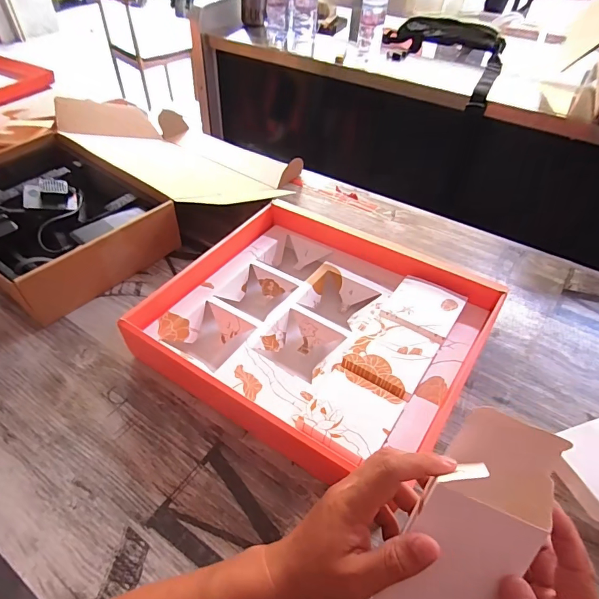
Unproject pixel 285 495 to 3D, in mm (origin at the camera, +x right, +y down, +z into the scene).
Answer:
(-15, 209, 396)

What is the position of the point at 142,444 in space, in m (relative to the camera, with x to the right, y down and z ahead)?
(-0.181, 0.168, 0.426)

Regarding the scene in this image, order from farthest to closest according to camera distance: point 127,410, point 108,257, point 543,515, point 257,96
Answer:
point 257,96 → point 108,257 → point 127,410 → point 543,515

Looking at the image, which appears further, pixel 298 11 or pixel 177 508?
pixel 298 11

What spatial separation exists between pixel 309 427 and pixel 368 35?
3.286ft

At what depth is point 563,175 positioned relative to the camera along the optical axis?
1565 millimetres

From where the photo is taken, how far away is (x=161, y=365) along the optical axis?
0.503 m

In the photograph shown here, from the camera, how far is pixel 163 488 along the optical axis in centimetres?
39.2

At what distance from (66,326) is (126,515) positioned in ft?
0.995

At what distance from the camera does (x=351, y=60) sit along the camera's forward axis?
112.3 centimetres

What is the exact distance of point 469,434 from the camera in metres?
0.294

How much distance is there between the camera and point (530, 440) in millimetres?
289

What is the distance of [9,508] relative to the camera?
0.365 meters

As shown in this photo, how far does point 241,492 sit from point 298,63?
4.207ft

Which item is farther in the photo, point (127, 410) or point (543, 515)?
point (127, 410)

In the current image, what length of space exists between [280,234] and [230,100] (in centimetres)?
182.8

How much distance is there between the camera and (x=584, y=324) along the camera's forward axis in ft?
1.978

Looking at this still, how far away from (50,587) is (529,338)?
2.098 ft

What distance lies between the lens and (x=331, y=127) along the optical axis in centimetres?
201.4

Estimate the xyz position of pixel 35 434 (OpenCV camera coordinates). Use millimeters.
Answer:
(-310, 159, 426)

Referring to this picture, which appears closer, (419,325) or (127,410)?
(127,410)

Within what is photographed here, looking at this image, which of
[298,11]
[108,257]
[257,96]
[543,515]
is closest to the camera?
[543,515]

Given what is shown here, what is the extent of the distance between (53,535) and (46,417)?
0.143m
